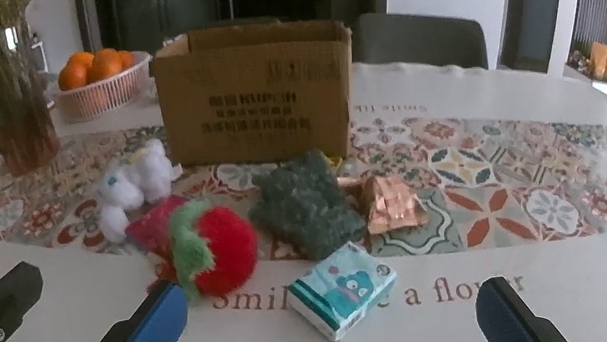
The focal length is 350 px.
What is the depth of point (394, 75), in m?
0.736
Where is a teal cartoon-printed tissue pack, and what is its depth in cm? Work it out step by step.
Pixel: (349, 282)
Endpoints: (319, 263), (366, 314)
Apparent span = √((366 - 319)² + (314 - 263)²) = 69 px
True span ≈ 5.4 cm
Distance = focal length · true span / apparent span = 350 · 5.4 / 69 = 27.4 cm
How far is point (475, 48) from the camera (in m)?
0.854
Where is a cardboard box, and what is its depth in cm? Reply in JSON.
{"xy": [256, 93], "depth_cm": 39.2}
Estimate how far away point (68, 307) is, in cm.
25.2
